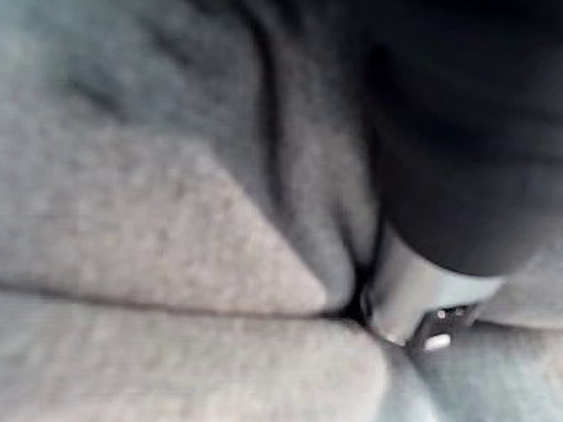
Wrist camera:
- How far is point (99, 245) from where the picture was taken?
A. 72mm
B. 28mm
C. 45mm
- A.
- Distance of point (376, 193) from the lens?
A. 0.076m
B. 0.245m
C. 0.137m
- A.
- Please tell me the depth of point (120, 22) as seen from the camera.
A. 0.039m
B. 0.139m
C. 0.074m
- C.
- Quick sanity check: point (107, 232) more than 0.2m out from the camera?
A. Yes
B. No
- B.
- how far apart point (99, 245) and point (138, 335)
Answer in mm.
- 16mm
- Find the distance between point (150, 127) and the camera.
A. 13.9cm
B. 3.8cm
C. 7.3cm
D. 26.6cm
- C.
